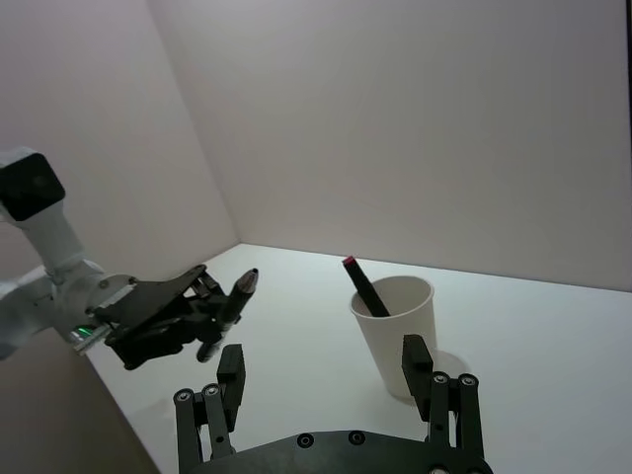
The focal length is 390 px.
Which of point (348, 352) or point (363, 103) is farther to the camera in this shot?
point (363, 103)

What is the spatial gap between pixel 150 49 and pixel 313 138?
19.32 inches

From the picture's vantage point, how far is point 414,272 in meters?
0.68

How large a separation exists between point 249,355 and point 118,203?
540 millimetres

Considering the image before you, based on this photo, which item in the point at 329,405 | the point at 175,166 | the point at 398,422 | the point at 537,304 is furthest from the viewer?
the point at 175,166

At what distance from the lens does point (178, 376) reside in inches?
23.52

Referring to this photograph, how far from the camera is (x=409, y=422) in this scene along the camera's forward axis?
393 millimetres

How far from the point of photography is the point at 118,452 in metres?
0.95

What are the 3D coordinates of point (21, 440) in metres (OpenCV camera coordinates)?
(-0.614, 0.427, 0.811)

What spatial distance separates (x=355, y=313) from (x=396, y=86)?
0.36 meters

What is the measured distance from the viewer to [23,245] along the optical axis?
787 millimetres

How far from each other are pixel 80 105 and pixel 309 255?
1.939 ft

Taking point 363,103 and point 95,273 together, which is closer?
point 95,273

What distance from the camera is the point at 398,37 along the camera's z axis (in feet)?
1.76

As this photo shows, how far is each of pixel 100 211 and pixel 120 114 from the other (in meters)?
0.23

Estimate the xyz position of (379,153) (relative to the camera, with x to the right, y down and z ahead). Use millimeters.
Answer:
(110, -141, 654)

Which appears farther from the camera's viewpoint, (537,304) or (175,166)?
(175,166)

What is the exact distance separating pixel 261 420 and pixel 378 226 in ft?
1.32

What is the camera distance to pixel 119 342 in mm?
276

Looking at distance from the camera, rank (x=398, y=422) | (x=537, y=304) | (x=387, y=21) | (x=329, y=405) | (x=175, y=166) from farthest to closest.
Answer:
1. (x=175, y=166)
2. (x=387, y=21)
3. (x=537, y=304)
4. (x=329, y=405)
5. (x=398, y=422)

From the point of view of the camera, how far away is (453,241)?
62.3 centimetres

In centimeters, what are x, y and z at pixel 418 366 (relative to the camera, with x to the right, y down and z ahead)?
(4.0, 4.9, 14.8)

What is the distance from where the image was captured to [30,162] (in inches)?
10.97
